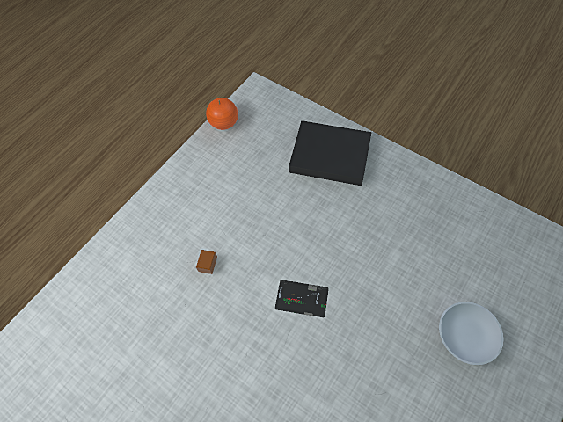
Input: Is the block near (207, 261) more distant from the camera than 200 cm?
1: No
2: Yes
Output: 1: No
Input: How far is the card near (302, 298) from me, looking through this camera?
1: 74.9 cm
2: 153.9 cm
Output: 1: 74.9 cm
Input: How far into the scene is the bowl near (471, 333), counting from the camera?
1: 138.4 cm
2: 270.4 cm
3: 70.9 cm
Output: 3: 70.9 cm
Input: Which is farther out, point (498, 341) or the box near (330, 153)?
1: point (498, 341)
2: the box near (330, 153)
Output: 2: the box near (330, 153)
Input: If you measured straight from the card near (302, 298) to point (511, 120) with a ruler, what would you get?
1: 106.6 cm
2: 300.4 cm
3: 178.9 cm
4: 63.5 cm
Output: 3: 178.9 cm
